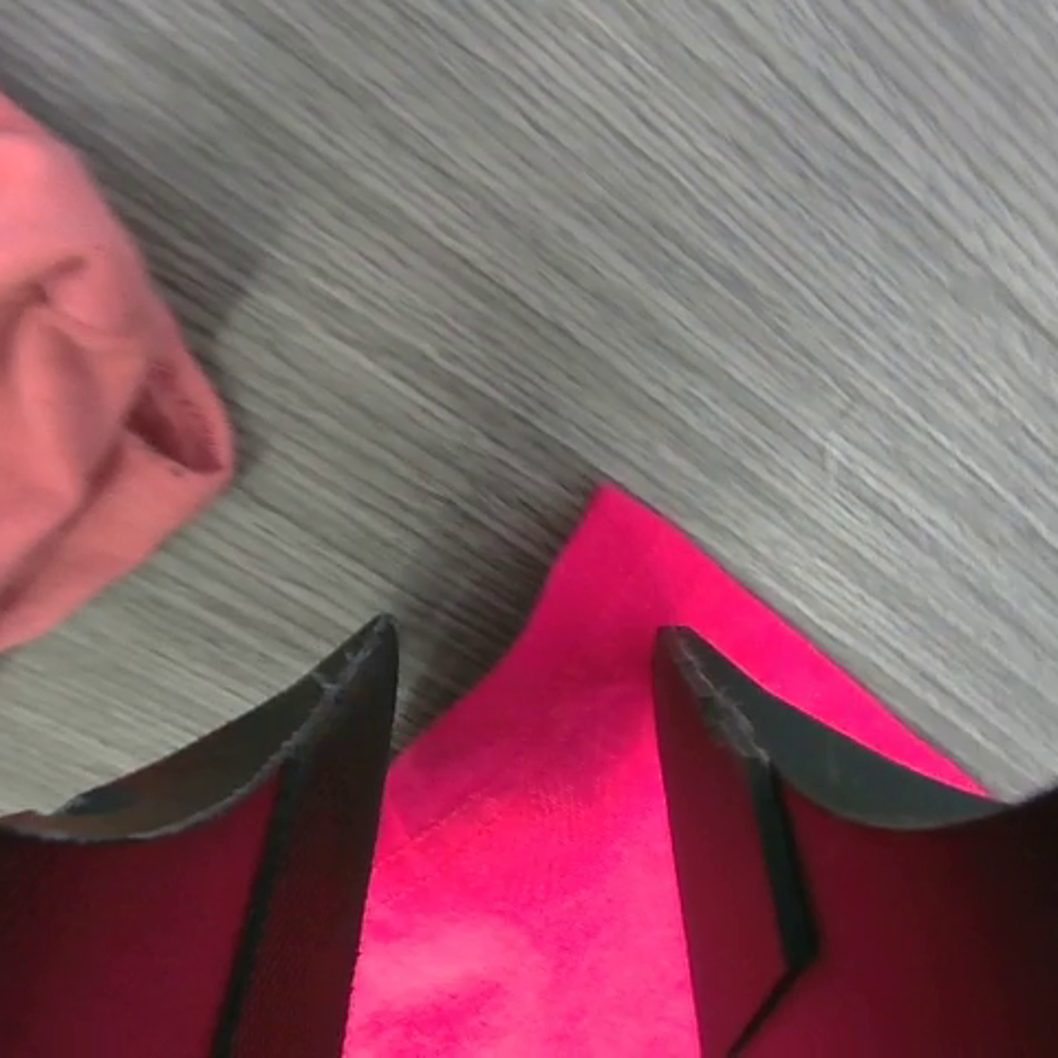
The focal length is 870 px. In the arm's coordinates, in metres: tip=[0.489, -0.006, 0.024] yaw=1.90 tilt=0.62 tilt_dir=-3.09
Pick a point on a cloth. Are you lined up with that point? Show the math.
Cloth: at (36, 430)
Spot straight below the gripper: (525, 626)
Error right in the image: about -0.069 m
Error up in the image: about 0.039 m
Image right, in the arm's axes = (cos(yaw), sin(yaw)) = (cos(1.90), sin(1.90)) = (-0.323, 0.946)
Image up, in the arm's axes = (-sin(yaw), cos(yaw)) = (-0.946, -0.323)
Move = error right * image right + error up * image up = -0.069 * (-0.323, 0.946) + 0.039 * (-0.946, -0.323) = (-0.015, -0.078) m
Goal = tip + move = (0.489, -0.006) + (-0.015, -0.078) = (0.474, -0.084) m
Distance to move = sqrt((-0.015)^2 + (-0.078)^2) = 0.079 m
Lined up (within 0.02 m)? 0.079 >= 0.02, so no
